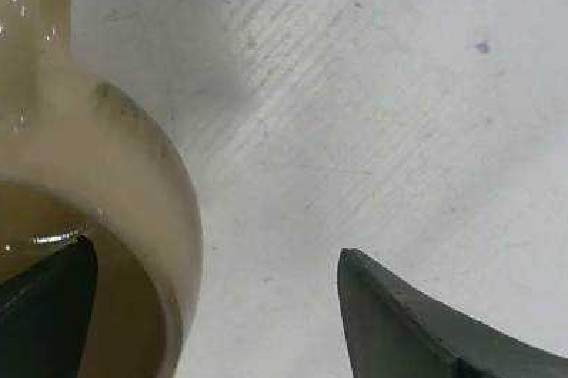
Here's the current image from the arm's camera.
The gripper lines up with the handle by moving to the left.
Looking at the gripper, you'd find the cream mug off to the left in this shot.
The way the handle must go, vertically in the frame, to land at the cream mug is down.
